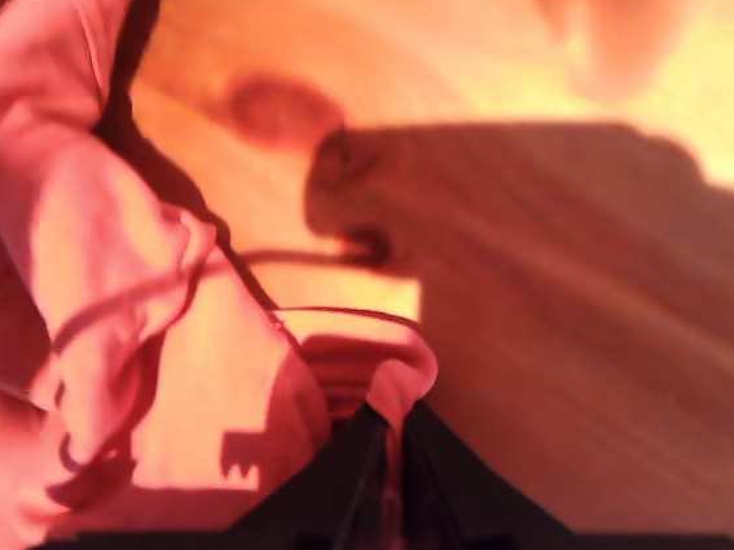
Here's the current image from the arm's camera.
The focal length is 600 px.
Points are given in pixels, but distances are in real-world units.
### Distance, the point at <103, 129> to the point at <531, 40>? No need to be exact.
~0.12 meters

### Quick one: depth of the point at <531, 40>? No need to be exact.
~0.14 meters

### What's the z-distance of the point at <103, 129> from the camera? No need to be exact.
~0.18 meters

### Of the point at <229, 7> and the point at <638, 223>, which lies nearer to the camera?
the point at <638, 223>

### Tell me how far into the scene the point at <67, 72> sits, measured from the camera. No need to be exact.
~0.17 meters

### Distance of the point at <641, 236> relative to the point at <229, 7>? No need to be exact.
~0.12 meters

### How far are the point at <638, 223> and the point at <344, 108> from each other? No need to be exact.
~0.08 meters

